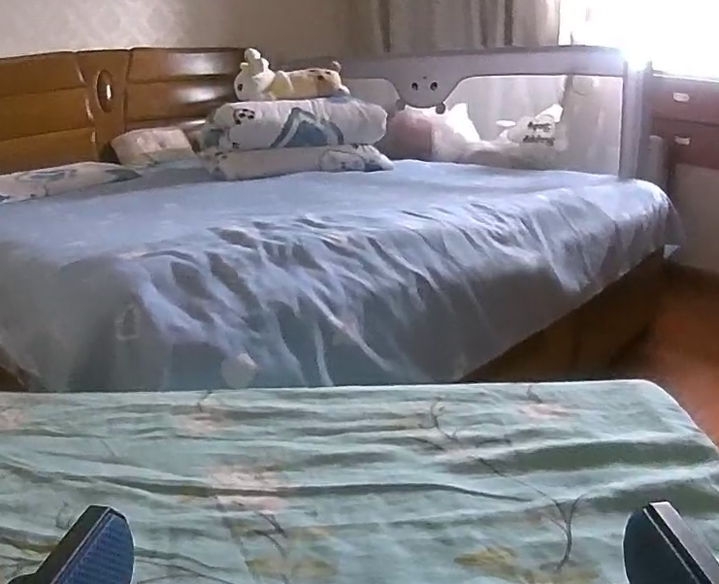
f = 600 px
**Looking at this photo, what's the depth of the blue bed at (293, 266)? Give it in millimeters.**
705 millimeters.

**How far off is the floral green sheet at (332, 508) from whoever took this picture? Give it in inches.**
13.9 inches.

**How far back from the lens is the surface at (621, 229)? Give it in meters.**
1.371 meters.

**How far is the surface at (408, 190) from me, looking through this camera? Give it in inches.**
53.2 inches.

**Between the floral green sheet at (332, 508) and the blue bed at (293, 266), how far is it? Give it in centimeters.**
39.2 centimeters.

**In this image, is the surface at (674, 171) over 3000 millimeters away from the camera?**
No.

